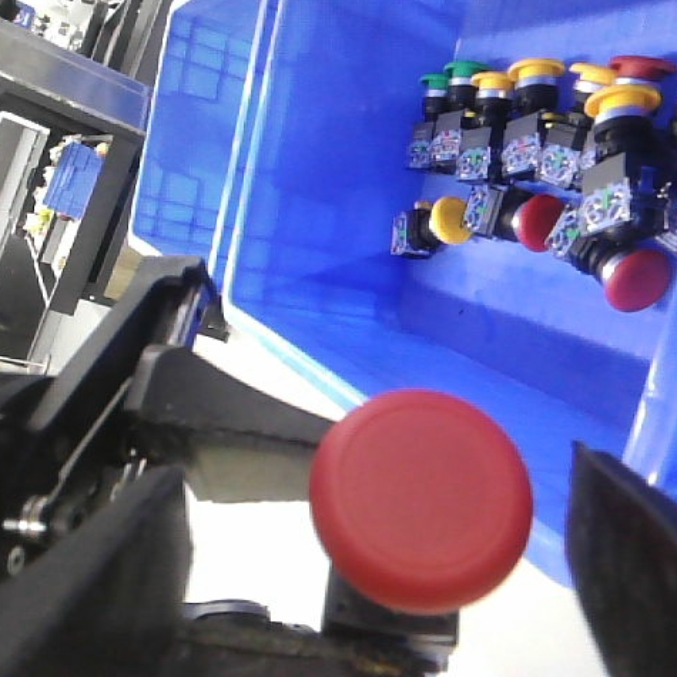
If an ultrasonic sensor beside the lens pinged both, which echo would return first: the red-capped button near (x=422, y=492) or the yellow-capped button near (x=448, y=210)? the red-capped button
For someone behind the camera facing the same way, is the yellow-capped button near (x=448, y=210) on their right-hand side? yes
